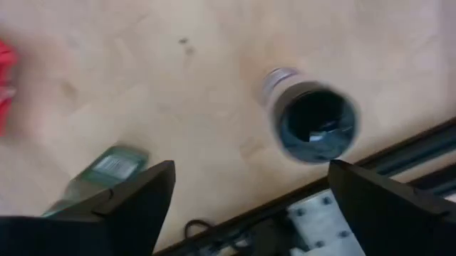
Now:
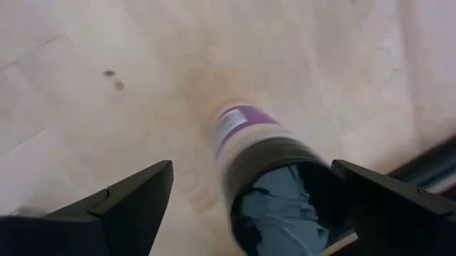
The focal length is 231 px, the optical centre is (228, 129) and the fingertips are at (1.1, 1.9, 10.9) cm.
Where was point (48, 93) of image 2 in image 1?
[140, 57]
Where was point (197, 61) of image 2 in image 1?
[250, 31]
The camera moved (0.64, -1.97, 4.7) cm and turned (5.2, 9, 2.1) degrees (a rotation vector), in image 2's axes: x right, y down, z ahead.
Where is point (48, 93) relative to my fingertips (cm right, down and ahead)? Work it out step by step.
In image 1: (140, 57)
Lens distortion: small
Without the rotation = (140, 57) rotated by (-5.2, -9, -2.1) degrees = (96, 79)
Disparity in x = 96 - 48 = 48 px
Pixels from centre = 96 - 228 = -132 px
Depth = (focal length × move right - pixels from centre × move ahead) / disparity = (231 × 0.64 - (-132) × 4.7) / 48 = (147.84 - (-620.4)) / 48 = 768.24 / 48 = 16.0 cm
Right of the camera ≈ -12.7 cm
Down from the camera ≈ -2.5 cm
Offset = (right, down, depth) - fingertips = (-12.7, -2.5, 16.0) - (1.1, 1.9, 10.9) = (-13.8, -4.4, 5.1) cm
Would closing now pinch that exact spot? no
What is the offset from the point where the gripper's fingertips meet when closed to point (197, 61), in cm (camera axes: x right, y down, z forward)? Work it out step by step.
In image 1: (250, 31)
Lens distortion: small, but the parallax is too slight for a reliable depth
Estimated depth ≈ 16.5 cm
Right of the camera = (x - centre x) × depth / focal length = (197 - 228) × 16.5 / 231 = -2.2 cm
Down from the camera = (y - centre y) × depth / focal length = (61 - 129) × 16.5 / 231 = -4.9 cm
Offset = (right, down, depth) - fingertips = (-2.2, -4.9, 16.5) - (1.1, 1.9, 10.9) = (-3.3, -6.8, 5.6) cm
Would closing now pinch that exact spot? no
